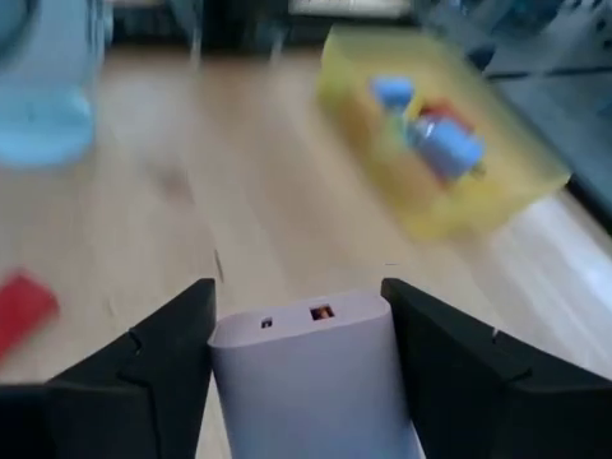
Not the pixel distance, the real one: how far is the pale lilac-white block at (x=309, y=370) from the surface at (x=107, y=371)? Answer: about 4.1 centimetres
Camera distance of the surface at (x=107, y=371)? Answer: about 5.8 centimetres
Length of the straight line joining the surface at (x=430, y=334) and the surface at (x=239, y=228)? Answer: about 28.8 centimetres
